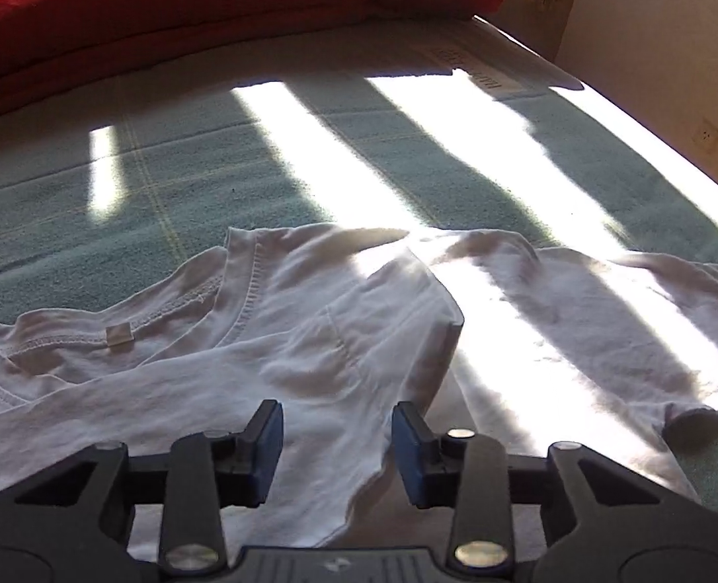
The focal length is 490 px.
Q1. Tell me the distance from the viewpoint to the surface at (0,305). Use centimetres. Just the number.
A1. 24.3

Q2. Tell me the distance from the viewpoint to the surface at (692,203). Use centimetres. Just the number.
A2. 43.7

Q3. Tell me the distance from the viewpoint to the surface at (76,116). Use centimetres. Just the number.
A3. 39.2

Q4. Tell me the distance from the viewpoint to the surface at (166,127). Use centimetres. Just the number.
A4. 38.3

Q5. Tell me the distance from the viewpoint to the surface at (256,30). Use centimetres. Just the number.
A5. 52.9

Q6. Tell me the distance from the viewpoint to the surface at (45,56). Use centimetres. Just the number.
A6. 40.8

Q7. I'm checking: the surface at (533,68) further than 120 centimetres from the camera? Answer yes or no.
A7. No

